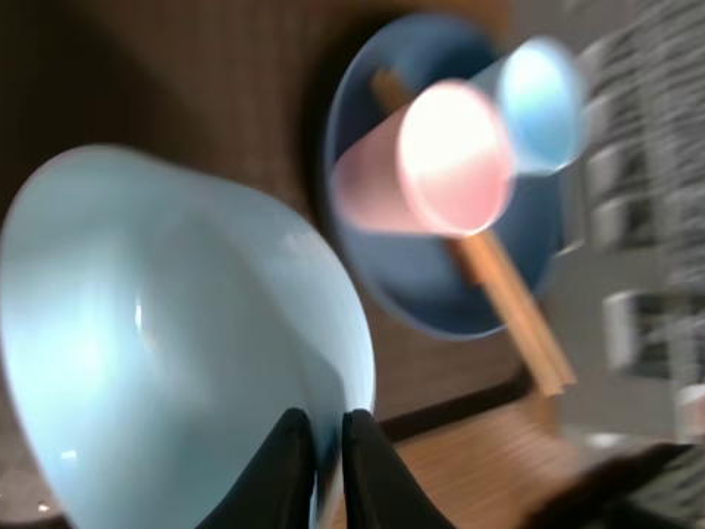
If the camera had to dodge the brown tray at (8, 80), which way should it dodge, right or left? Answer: right
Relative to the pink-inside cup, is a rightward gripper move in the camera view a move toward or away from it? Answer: toward
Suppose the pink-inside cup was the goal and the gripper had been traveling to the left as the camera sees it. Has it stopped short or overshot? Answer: overshot
